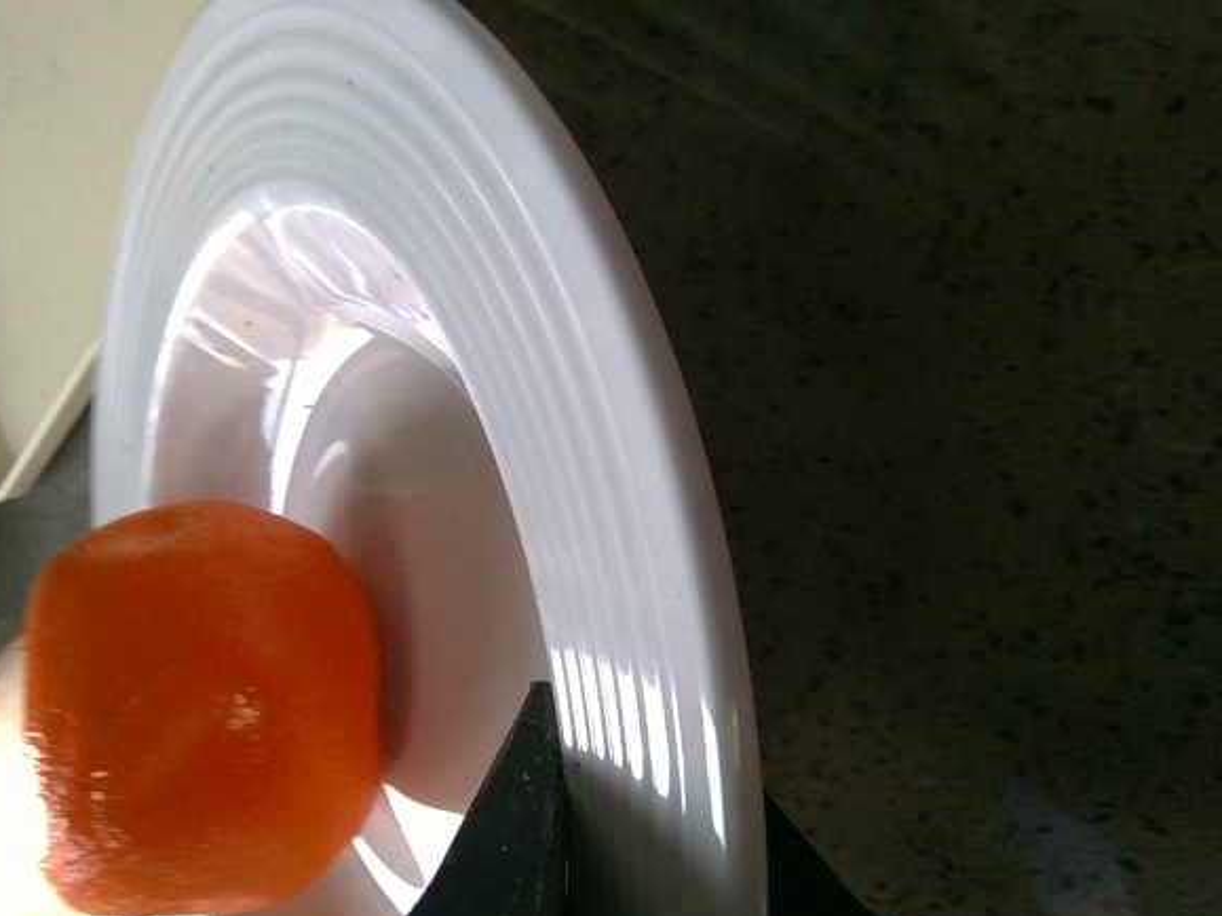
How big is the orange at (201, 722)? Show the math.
Real span ≈ 6.8 cm
Edges: (201, 501), (201, 912)
Apparent span = 912 - 501 = 411 px
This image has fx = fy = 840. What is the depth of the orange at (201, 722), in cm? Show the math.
Distance from the camera = focal length * real span / apparent span = 840 * 6.8 / 411 = 13.9 cm
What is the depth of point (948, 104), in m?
0.10
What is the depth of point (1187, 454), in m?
0.09
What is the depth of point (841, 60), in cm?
10.6
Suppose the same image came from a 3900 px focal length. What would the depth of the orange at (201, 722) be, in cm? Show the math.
Distance from the camera = focal length * real span / apparent span = 3900 * 6.8 / 411 = 64.5 cm
